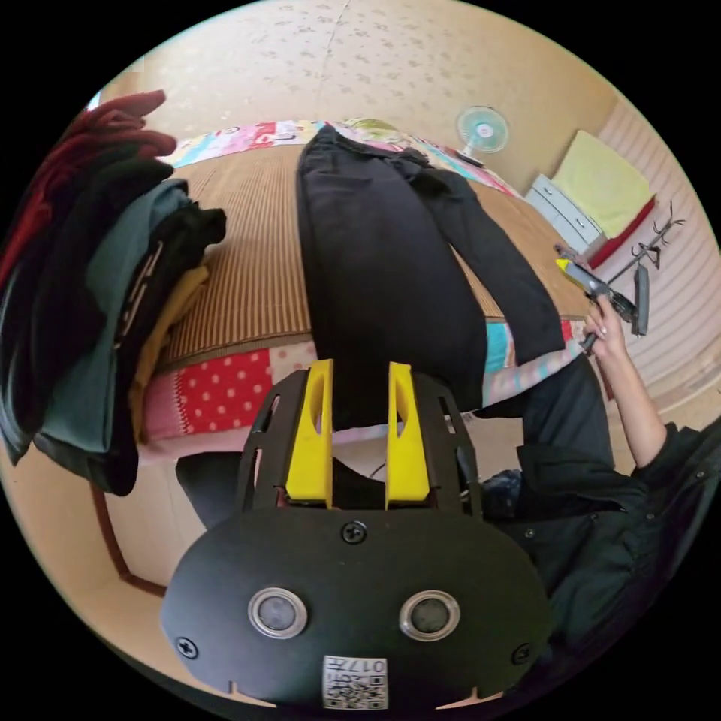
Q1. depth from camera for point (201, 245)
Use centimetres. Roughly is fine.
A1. About 23 cm.

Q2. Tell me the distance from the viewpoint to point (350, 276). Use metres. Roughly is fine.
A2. About 0.30 m.

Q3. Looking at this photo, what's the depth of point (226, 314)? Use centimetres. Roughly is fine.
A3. About 25 cm.

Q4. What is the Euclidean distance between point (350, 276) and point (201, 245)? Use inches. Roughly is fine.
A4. About 9 in.

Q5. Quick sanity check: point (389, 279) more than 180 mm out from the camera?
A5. Yes.

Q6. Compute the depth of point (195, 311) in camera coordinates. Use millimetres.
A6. About 245 mm.

